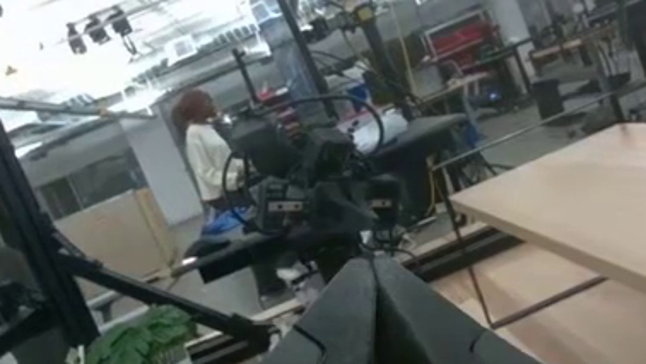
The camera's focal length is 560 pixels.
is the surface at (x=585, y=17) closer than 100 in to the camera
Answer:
No
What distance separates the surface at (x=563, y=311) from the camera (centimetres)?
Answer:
Around 55 cm
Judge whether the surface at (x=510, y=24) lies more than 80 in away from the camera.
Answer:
Yes
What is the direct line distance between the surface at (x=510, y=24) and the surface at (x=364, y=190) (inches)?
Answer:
Around 169 in
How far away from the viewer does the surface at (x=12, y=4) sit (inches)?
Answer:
Around 164 in
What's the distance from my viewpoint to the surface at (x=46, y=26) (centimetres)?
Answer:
Around 429 cm
